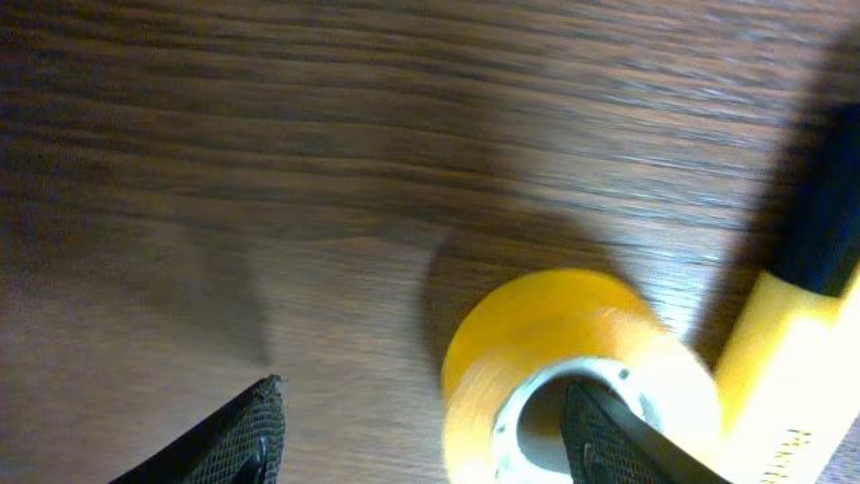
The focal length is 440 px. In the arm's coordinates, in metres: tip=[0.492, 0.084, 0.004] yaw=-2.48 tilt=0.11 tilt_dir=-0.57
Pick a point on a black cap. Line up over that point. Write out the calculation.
Black cap: pixel (816, 257)
Where the gripper would land: (427, 371)
Gap right in the picture ≈ 0.073 m
Gap up in the picture ≈ 0.035 m
Picture right, in the arm's axes = (cos(yaw), sin(yaw)) = (cos(-2.48), sin(-2.48)) = (-0.789, -0.614)
Picture up, in the arm's axes = (-sin(yaw), cos(yaw)) = (0.614, -0.789)
Move = gap right × picture right + gap up × picture up = 0.073 × (-0.789, -0.614) + 0.035 × (0.614, -0.789) = (-0.036, -0.072) m
Goal = tip + move = (0.492, 0.084) + (-0.036, -0.072) = (0.456, 0.012) m
Distance to move = √((-0.036)² + (-0.072)²) = 0.080 m
Lined up before moving (within 0.02 m)? 0.080 ≥ 0.02, so no
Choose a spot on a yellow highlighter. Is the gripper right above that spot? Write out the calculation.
Yellow highlighter: pixel (786, 367)
Where the gripper would land: (427, 371)
Gap right in the picture ≈ 0.069 m
Gap up in the picture ≈ 0.014 m
Picture right, in the arm's axes = (cos(yaw), sin(yaw)) = (cos(-2.48), sin(-2.48)) = (-0.789, -0.614)
Picture up, in the arm's axes = (-sin(yaw), cos(yaw)) = (0.614, -0.789)
Move = gap right × picture right + gap up × picture up = 0.069 × (-0.789, -0.614) + 0.014 × (0.614, -0.789) = (-0.046, -0.053) m
Goal = tip + move = (0.492, 0.084) + (-0.046, -0.053) = (0.446, 0.031) m
Distance to move = √((-0.046)² + (-0.053)²) = 0.070 m
Lined up (within 0.02 m)? 0.070 ≥ 0.02, so no
